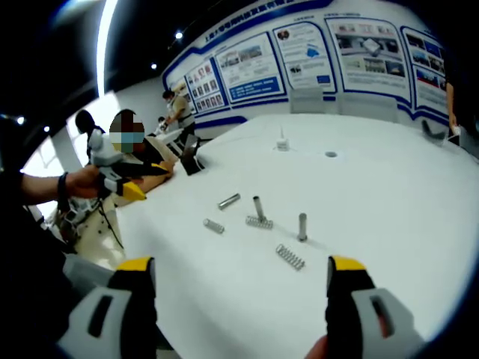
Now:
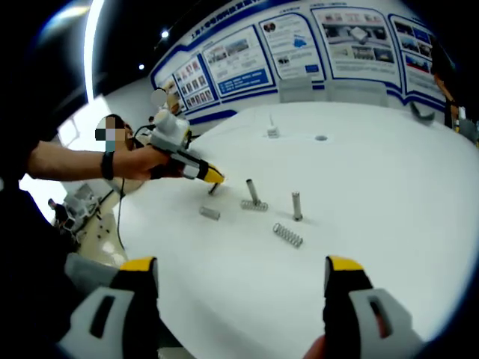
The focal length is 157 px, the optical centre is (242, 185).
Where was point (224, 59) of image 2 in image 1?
[237, 64]
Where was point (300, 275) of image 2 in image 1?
[299, 297]
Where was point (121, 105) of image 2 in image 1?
[132, 103]
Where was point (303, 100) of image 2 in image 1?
[313, 111]
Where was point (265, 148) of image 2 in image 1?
[273, 161]
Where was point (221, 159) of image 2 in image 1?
[229, 170]
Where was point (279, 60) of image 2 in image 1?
[291, 69]
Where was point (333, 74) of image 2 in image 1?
[344, 86]
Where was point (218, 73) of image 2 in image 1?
[230, 78]
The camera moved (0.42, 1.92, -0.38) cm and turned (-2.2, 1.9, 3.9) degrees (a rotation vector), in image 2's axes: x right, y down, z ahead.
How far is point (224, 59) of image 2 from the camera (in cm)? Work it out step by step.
Match in image 1: (237, 64)
Lens distortion: too large to triangulate
Estimated depth ≈ 195.4 cm
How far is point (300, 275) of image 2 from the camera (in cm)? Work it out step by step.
Match in image 1: (299, 297)
Lens distortion: too large to triangulate
Estimated depth ≈ 17.5 cm
